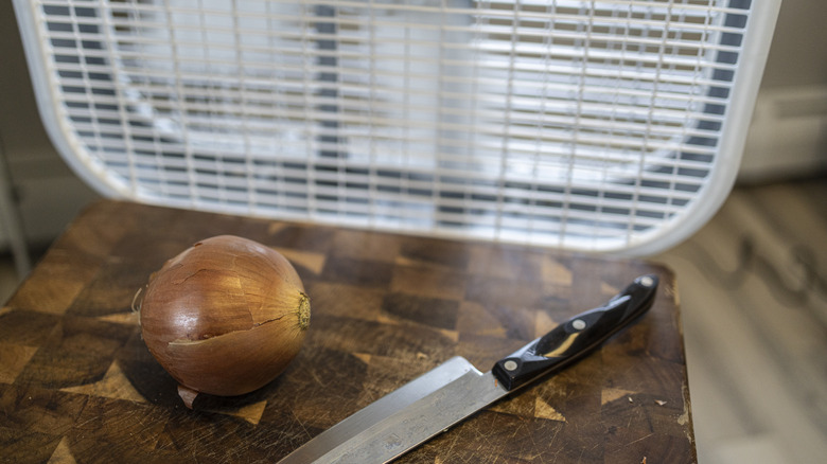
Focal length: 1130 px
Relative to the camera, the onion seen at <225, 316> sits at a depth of 64 centimetres.
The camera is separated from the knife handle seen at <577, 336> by 70 centimetres.
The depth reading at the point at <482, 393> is 68 centimetres.
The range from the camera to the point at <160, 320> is 64 centimetres.
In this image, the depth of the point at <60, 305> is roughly 74 centimetres.
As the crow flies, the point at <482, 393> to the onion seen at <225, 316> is 16 centimetres.
